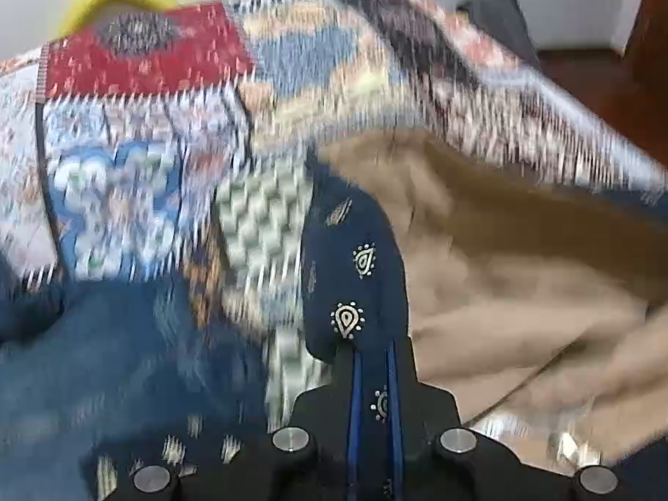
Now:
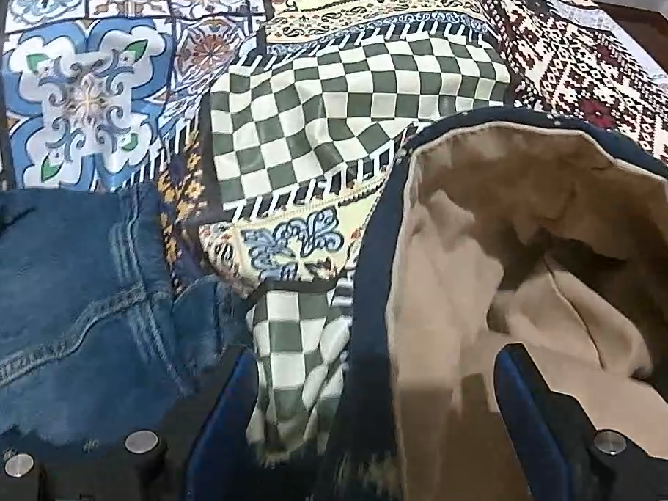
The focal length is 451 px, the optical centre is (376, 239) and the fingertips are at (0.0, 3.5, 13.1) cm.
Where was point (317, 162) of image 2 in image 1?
[300, 243]
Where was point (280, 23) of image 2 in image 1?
[260, 134]
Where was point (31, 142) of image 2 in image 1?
[78, 241]
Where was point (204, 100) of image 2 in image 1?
[212, 205]
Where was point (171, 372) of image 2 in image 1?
[214, 400]
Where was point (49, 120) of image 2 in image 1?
[91, 224]
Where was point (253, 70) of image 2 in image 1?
[245, 177]
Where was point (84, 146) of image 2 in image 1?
[121, 243]
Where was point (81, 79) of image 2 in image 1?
[113, 191]
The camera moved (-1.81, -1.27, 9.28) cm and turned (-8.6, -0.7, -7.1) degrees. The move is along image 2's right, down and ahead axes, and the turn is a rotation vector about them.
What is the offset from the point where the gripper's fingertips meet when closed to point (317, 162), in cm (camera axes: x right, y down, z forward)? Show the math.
In image 1: (300, 243)
Lens distortion: small
With the camera's turn undone = (300, 243) rotated by (8.6, 0.7, 7.1) degrees = (309, 166)
Parallax in x = 309 − 317 = -8 px, too small to triangulate
Estimated depth ≈ 23.7 cm
Right of the camera = (x − centre x) × depth ÷ focal length = (317 − 376) × 23.7 ÷ 451 = -3.1 cm
Down from the camera = (y − centre y) × depth ÷ focal length = (162 − 239) × 23.7 ÷ 451 = -4.0 cm
Offset = (right, down, depth) − fingertips = (-3.1, -4.0, 23.7) − (0.0, 3.5, 13.1) = (-3.1, -7.5, 10.6) cm
Would the fingertips close on that exact spot? no
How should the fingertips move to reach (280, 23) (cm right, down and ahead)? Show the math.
In image 1: (260, 134)
Lens distortion: too large to triangulate
Estimated depth ≈ 28.2 cm
Right of the camera ≈ -6.6 cm
Down from the camera ≈ -15.0 cm
Offset = (right, down, depth) − fingertips = (-6.6, -15.0, 28.2) − (0.0, 3.5, 13.1) = (-6.6, -18.5, 15.1) cm
Would the fingertips close on that exact spot? no
